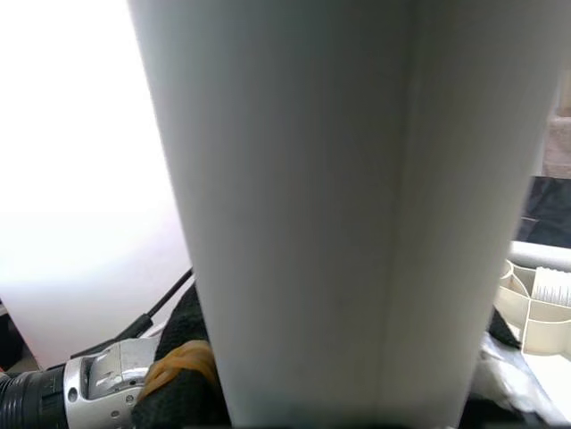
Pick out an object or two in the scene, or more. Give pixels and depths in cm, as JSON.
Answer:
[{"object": "leg", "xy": [339, 205], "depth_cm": 4.7}]

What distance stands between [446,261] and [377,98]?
0.025 meters

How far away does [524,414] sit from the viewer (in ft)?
0.213

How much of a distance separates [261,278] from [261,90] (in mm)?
27

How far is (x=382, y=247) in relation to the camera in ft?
0.161

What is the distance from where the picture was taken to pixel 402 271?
0.050 meters

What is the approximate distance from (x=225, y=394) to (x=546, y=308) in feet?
1.290

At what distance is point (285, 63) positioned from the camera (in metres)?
0.043

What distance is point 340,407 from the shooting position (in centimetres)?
6.2

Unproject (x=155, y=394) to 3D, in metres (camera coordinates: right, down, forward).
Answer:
(-0.023, 0.032, 0.063)

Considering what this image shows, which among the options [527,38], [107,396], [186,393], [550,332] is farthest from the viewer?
[550,332]

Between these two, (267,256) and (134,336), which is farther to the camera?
(134,336)

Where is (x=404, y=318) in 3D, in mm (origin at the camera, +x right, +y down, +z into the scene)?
(18, 16, 54)

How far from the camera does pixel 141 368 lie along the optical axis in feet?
0.813

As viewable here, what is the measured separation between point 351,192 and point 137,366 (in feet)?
0.841

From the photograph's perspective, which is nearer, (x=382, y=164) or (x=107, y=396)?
(x=382, y=164)

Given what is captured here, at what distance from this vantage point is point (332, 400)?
6.2 cm

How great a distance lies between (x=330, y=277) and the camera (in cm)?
5.2
